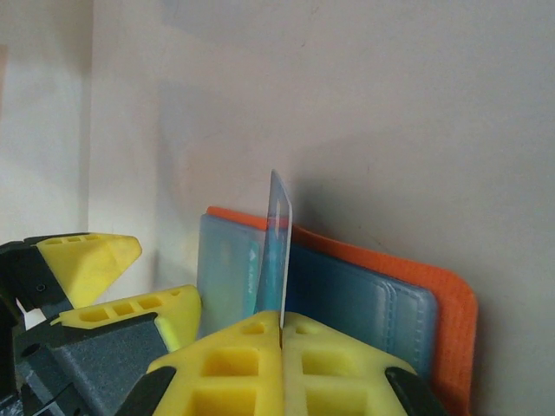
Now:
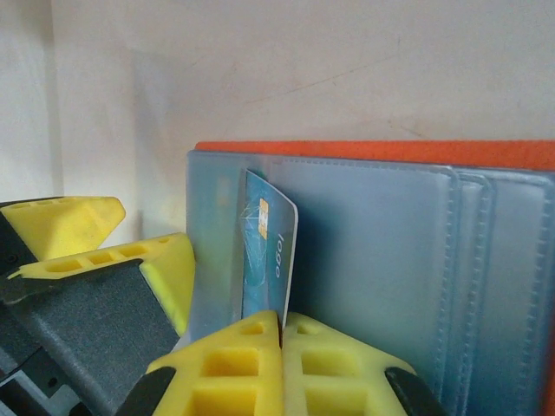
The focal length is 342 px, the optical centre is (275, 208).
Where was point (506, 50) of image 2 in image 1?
[438, 197]
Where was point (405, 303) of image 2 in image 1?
hidden
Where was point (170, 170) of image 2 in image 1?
[186, 218]
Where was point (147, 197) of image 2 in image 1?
[165, 236]
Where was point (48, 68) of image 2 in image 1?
[83, 96]
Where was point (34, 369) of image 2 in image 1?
[64, 402]
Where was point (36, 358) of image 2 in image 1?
[67, 392]
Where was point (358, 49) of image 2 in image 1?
[339, 164]
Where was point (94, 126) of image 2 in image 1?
[121, 159]
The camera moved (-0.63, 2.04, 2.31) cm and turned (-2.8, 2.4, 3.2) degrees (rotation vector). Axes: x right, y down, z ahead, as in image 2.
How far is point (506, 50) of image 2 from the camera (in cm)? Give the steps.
Same point in image 1: (438, 197)
Lens distortion: small
Corrected for the turn = (438, 197) rotated by (2.8, -2.4, -3.2) degrees = (420, 172)
Disparity in y = 172 − 50 = 122 px
Pixels from centre = 172 − 208 = -36 px
Depth = (focal length × move down − pixels from centre × move ahead) / disparity = (342 × 2.04 − (-36) × 2.31) / 122 = (697.68 − (-83.16)) / 122 = 780.84 / 122 = 6.4 cm
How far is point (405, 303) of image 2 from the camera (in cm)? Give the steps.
Same point in image 1: hidden, so can't triangulate
Depth by eye ≈ 7.4 cm
